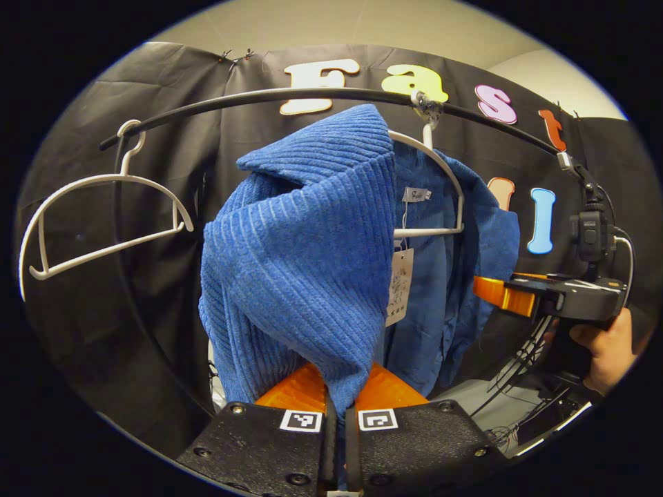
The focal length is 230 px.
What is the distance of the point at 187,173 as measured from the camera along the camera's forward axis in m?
0.508

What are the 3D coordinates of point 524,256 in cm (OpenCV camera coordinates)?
(66.3, 2.8, 54.3)

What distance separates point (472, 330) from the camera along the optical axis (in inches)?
10.80

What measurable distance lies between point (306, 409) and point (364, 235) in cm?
8.7

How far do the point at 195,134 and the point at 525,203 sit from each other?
1.113m

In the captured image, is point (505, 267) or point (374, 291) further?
point (505, 267)

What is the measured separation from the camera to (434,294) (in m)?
0.246

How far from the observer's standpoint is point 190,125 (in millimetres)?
479

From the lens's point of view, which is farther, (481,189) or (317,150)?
(481,189)

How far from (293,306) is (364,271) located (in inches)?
1.36

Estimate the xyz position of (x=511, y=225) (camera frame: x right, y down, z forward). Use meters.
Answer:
(0.233, -0.036, 0.216)

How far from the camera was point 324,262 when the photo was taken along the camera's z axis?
81mm

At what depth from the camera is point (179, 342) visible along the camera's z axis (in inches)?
19.18

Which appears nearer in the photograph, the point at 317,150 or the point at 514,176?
the point at 317,150

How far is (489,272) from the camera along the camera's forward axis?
24.0cm

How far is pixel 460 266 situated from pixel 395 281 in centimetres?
16.5

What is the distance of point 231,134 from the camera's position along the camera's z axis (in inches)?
23.43

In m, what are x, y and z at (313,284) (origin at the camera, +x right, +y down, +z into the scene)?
(-0.006, 0.015, 0.079)

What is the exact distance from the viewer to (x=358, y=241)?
0.087 meters

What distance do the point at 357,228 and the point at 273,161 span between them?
4.6cm

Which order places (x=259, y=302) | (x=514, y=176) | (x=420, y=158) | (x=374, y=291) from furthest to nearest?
(x=514, y=176)
(x=420, y=158)
(x=374, y=291)
(x=259, y=302)

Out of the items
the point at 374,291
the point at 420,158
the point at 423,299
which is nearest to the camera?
the point at 374,291

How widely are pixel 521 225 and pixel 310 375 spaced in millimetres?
800
